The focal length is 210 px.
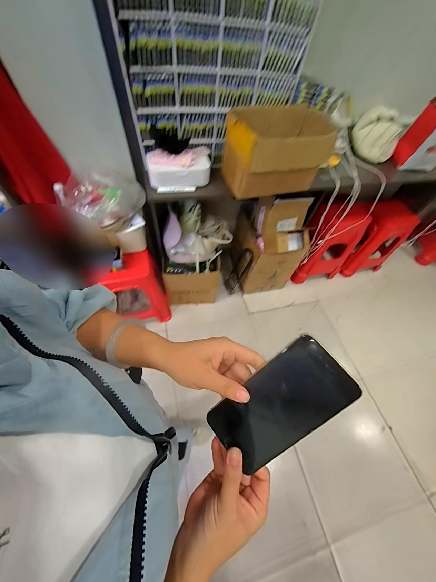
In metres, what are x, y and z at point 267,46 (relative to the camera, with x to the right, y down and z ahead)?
(0.157, -0.780, 0.672)

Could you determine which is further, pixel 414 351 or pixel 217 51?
pixel 414 351

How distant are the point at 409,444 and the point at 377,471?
0.30 meters

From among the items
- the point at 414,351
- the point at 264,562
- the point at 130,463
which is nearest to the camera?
the point at 130,463

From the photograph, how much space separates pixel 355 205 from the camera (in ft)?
3.58

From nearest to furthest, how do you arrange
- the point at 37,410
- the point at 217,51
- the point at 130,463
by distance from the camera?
the point at 37,410
the point at 130,463
the point at 217,51

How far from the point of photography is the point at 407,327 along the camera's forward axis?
153.7 centimetres

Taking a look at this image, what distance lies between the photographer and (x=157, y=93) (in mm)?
700

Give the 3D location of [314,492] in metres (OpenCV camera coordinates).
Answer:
(0.499, 1.046, 1.093)

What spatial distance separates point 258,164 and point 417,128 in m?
0.91

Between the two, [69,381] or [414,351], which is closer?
[69,381]

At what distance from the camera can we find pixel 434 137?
94.8 cm

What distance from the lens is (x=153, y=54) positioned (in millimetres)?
633

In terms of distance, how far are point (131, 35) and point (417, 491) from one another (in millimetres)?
2156

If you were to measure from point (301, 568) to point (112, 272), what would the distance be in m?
1.58

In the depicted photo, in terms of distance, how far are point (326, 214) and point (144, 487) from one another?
1.26m

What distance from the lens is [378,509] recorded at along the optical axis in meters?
1.01

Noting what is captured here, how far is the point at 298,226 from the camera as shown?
1228 millimetres

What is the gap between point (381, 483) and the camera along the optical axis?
1.10 metres

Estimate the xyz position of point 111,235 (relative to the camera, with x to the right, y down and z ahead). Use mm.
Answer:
(-493, -257, 978)

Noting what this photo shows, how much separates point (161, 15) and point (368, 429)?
202.9 cm

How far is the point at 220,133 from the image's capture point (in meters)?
0.84

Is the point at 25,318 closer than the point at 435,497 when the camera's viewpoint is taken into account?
Yes
